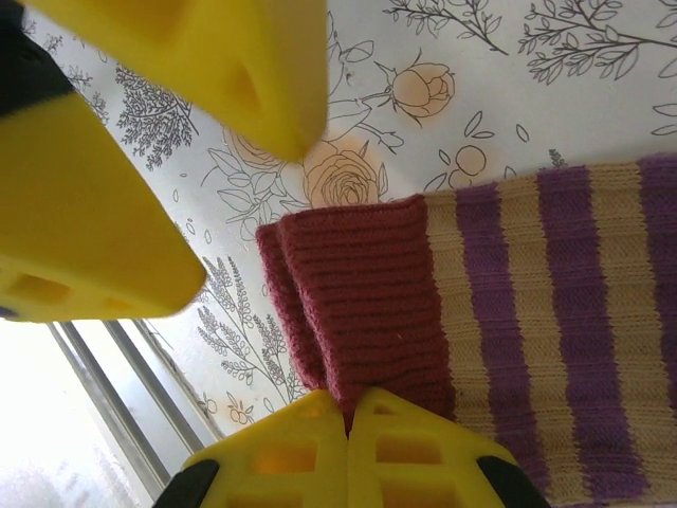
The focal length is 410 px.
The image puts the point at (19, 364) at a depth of 242 mm.
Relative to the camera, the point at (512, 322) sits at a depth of 104 mm.
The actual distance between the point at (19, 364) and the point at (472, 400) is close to 264 mm.
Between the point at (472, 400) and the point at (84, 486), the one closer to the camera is the point at (472, 400).
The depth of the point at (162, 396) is 188 mm.
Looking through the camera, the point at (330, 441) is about 68 mm away.
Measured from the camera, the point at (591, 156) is 104 mm away.
